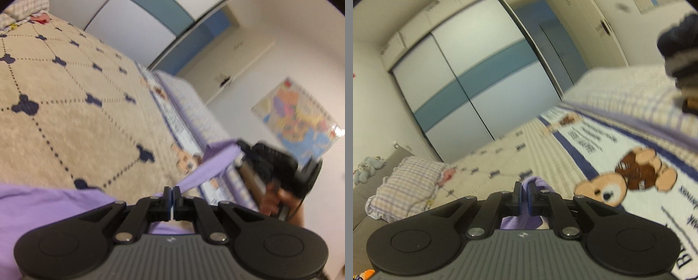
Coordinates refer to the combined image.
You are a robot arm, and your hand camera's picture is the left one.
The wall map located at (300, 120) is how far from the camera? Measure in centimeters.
139.4 cm.
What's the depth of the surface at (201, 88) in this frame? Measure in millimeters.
2253 mm.
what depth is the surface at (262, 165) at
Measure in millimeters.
299 mm.
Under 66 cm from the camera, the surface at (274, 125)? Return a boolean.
False
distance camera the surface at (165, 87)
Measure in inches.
46.5 in.
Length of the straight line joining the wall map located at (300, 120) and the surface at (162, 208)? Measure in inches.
79.2 in.
